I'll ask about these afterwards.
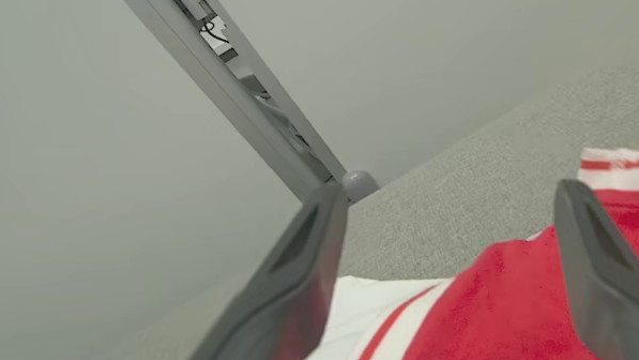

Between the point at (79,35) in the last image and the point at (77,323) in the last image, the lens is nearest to the point at (79,35) in the last image.
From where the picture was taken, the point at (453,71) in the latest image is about 603 mm away.
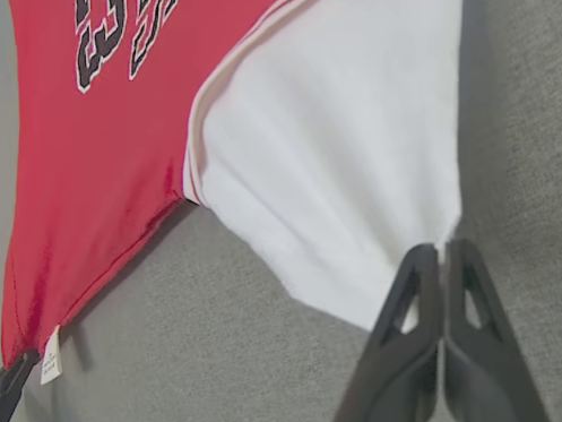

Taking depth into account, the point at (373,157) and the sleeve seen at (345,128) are 15 mm apart.
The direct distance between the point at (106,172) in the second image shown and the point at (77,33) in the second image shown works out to 106 mm.
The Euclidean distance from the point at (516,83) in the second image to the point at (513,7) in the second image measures 18 mm.
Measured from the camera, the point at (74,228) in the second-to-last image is 672 mm away.
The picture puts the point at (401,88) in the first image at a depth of 615 mm.
